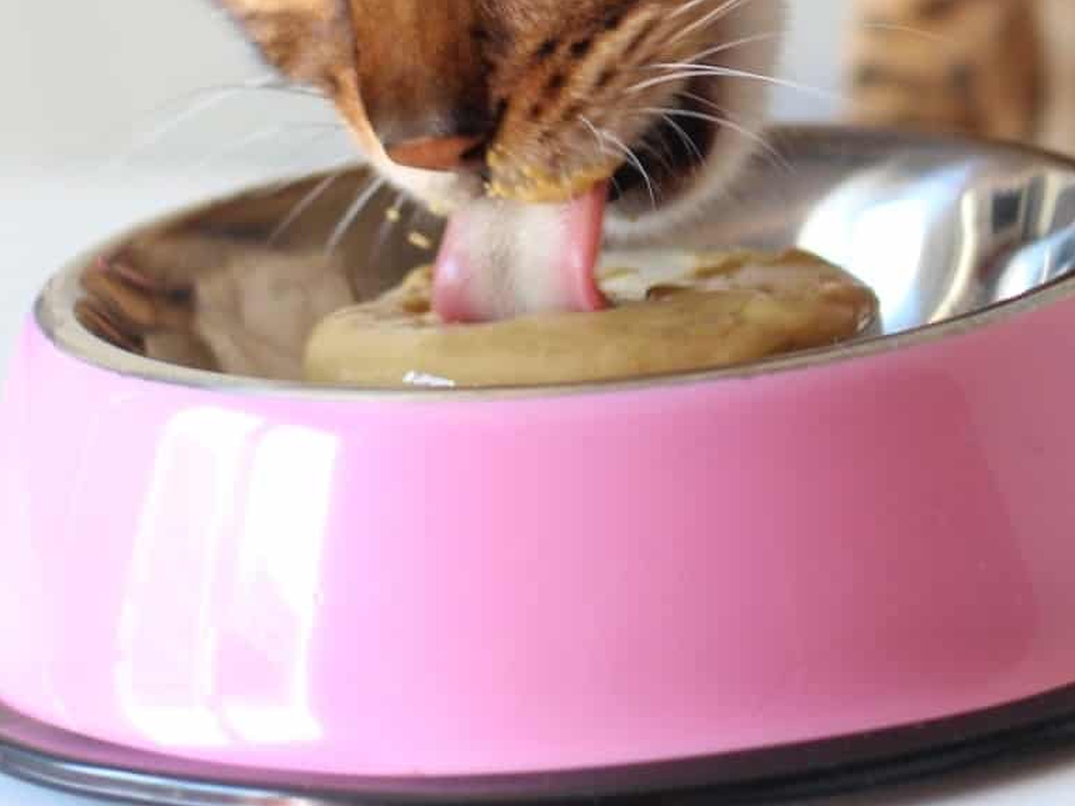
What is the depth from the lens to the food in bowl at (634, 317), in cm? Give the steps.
Opposite edges: (308, 339), (875, 307)
Real size parallel to the image plane ~ 6.7 cm
Size in the image = sqrt((875 - 308)**2 + (339 - 307)**2) = 568 px
Focal length ~ 4740 px
Distance from the camera = focal length * real size / size in the image = 4740 * 6.7 / 568 = 55.9 cm
